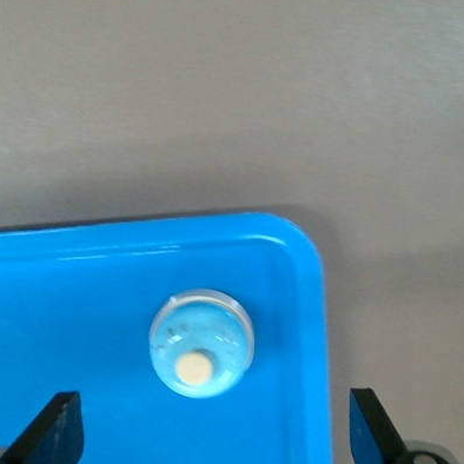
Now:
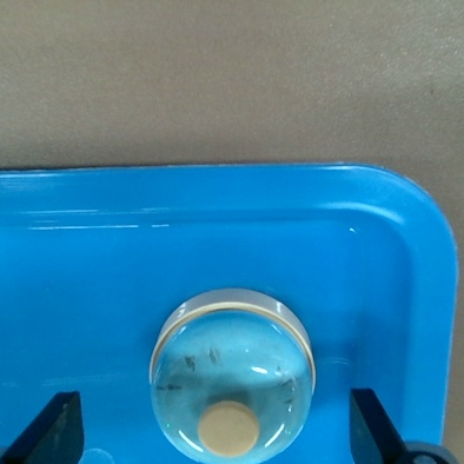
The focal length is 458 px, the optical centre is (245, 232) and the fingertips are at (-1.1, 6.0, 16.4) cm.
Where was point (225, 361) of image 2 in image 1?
[191, 330]
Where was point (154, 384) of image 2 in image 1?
[151, 345]
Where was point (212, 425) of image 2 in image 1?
[185, 367]
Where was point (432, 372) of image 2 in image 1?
[315, 336]
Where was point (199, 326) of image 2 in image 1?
[177, 311]
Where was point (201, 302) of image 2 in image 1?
[180, 297]
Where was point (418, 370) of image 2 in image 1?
[306, 335]
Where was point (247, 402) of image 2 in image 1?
[205, 352]
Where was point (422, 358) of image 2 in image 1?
[308, 327]
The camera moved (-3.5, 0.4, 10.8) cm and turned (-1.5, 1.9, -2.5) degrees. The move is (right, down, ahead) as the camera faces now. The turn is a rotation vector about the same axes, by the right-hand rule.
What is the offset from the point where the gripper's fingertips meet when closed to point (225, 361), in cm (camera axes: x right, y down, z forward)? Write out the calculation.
In image 1: (191, 330)
Lens distortion: small
Corrected for the turn = (191, 330) rotated by (1.5, -1.9, 2.5) degrees = (172, 315)
Disparity in x = 172 − 225 = -53 px
Pixels from centre = 172 − 245 = -73 px
Depth = (focal length × move right − pixels from centre × move ahead) ÷ disparity = (458 × (-3.5) − (-73) × 10.8) ÷ (-53) = (-1603 − (-788.4)) ÷ (-53) = -814.6 ÷ (-53) = 15.4 cm
Right of the camera = (x − centre x) × depth ÷ focal length = (225 − 245) × 15.4 ÷ 458 = -0.7 cm
Down from the camera = (y − centre y) × depth ÷ focal length = (361 − 232) × 15.4 ÷ 458 = 4.3 cm
Offset = (right, down, depth) − fingertips = (-0.7, 4.3, 15.4) − (-1.1, 6.0, 16.4) = (0.4, -1.7, -1.0) cm
Would closing now pinch that exact spot? maybe
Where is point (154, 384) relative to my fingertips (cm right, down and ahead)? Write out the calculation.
In image 1: (151, 345)
Lens distortion: small
Corrected for the turn = (151, 345) rotated by (1.5, -1.9, 2.5) degrees = (131, 329)
Disparity in y = 329 − 384 = -55 px
Pixels from centre = 329 − 232 = 97 px
Depth = (focal length × move down − pixels from centre × move ahead) ÷ disparity = (458 × 0.4 − 97 × 10.8) ÷ (-55) = (183.2 − 1047.6) ÷ (-55) = -864.4 ÷ (-55) = 15.7 cm
Right of the camera = (x − centre x) × depth ÷ focal length = (154 − 245) × 15.7 ÷ 458 = -3.1 cm
Down from the camera = (y − centre y) × depth ÷ focal length = (384 − 232) × 15.7 ÷ 458 = 5.2 cm
Offset = (right, down, depth) − fingertips = (-3.1, 5.2, 15.7) − (-1.1, 6.0, 16.4) = (-2.0, -0.8, -0.7) cm
Would closing now pinch that exact spot? maybe
